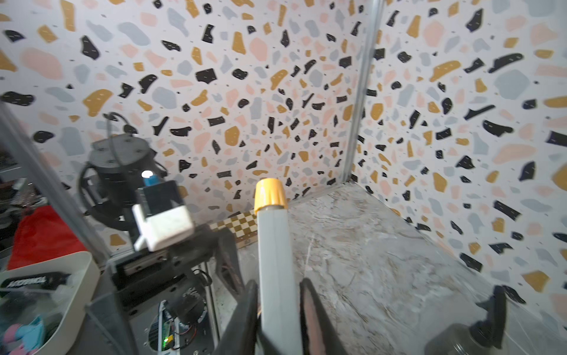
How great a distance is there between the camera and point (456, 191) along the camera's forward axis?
0.605 metres

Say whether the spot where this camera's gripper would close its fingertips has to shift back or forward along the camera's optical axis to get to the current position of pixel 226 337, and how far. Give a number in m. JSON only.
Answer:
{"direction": "back", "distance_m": 0.032}

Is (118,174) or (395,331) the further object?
(395,331)

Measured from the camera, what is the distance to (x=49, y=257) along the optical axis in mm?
582

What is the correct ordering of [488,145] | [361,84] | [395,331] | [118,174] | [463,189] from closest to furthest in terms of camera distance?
[118,174]
[395,331]
[488,145]
[463,189]
[361,84]

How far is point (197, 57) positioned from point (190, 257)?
1.713 feet

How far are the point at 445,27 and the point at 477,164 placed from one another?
35.5cm

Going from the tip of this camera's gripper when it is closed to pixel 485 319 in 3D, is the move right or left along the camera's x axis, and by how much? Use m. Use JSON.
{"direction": "right", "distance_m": 0.350}

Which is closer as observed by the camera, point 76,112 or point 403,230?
point 76,112

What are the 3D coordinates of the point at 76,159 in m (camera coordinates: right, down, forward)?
(-0.532, -0.042, 0.519)

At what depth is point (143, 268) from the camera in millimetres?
207

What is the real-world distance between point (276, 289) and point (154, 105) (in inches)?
24.55

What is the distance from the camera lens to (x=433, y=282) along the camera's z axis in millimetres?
569

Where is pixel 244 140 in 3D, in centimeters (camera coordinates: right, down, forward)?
(-12.4, -12.1, 71.3)

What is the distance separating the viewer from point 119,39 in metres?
0.463

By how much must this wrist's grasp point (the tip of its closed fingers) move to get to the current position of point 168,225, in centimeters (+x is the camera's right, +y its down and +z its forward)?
(-8.9, -1.4, 6.2)

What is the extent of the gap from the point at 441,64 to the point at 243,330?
2.509 feet

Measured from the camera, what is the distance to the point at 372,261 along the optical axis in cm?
62.5

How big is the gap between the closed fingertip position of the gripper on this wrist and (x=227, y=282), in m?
0.173

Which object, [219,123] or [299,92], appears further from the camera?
[299,92]

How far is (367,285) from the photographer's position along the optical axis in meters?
0.564

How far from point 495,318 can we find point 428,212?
42.5cm

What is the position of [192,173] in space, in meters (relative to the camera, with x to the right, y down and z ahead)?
(-0.296, -0.008, 0.680)

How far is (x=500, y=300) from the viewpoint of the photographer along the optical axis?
329 mm

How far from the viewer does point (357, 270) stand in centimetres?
60.2

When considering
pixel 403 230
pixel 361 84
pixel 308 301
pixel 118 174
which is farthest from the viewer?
pixel 361 84

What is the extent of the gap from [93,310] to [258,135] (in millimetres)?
618
